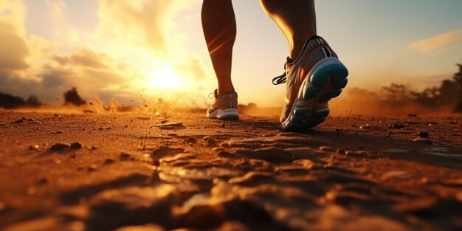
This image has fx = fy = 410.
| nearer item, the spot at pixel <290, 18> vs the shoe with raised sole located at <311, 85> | the shoe with raised sole located at <311, 85> |
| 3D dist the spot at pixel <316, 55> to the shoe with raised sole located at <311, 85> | 0.079 m |
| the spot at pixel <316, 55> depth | 0.976 m |
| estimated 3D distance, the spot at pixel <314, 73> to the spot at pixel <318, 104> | 0.094 m |
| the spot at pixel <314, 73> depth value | 0.935 m |
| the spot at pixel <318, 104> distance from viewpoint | 0.994 m |
